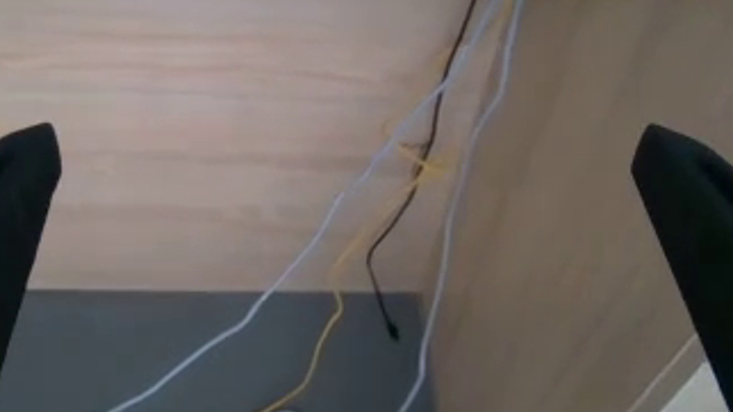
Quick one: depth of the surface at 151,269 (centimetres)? 114.0 cm
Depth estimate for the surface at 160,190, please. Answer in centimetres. 101.2 cm
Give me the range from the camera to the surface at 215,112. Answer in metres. 0.920 m
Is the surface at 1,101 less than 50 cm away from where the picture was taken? no
